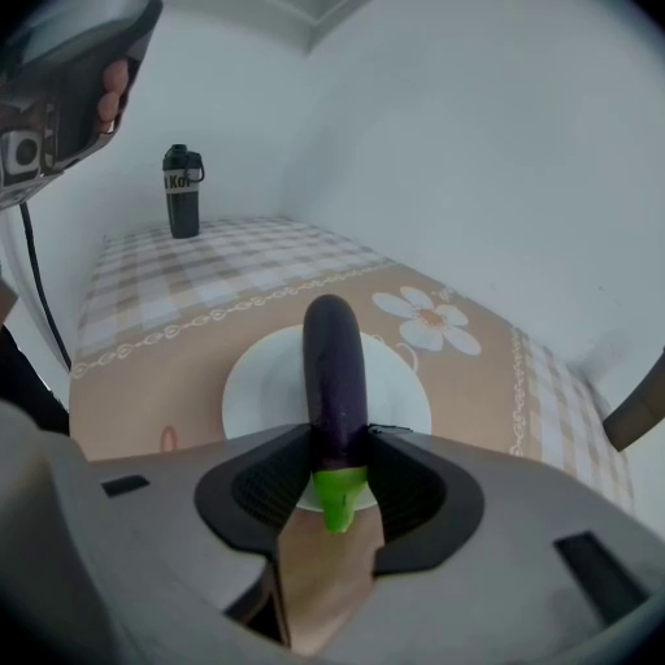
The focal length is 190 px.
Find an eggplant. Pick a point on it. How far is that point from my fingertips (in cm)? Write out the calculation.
Where the fingertips would meet: pixel (326, 423), depth: about 10.7 cm
Eggplant: pixel (333, 352), depth: about 11.4 cm
Forward = object depth - fingertip depth = 11.4 - 10.7 = 0.7 cm
Right of the fingertips: about 0.4 cm
Down from the fingertips: about -4.0 cm
Distance = sqrt(forward^2 + right^2 + down^2) = sqrt(0.7^2 + 0.4^2 + (-4.0)^2) = 4.1 cm
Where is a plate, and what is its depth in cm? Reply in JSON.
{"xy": [264, 395], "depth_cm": 15.1}
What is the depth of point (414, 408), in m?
0.164
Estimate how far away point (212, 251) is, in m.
0.359
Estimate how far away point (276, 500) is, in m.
0.069
